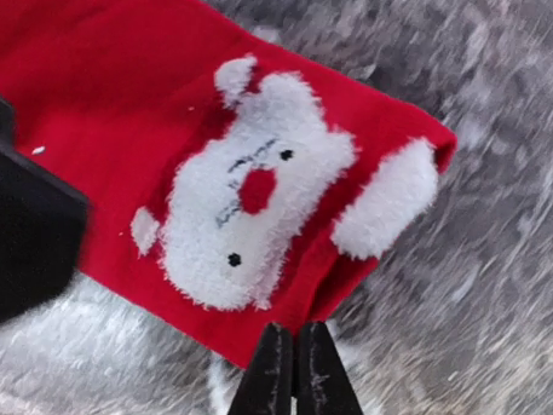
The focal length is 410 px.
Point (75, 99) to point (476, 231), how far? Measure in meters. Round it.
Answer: That's roughly 0.13 m.
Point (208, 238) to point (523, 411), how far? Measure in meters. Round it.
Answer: That's roughly 0.15 m.
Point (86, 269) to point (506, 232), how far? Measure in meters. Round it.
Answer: That's roughly 0.13 m.
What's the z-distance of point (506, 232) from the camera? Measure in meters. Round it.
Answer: 0.13 m from the camera.
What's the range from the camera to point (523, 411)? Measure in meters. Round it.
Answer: It's about 0.14 m away.
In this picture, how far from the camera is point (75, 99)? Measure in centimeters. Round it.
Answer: Close to 10 cm.
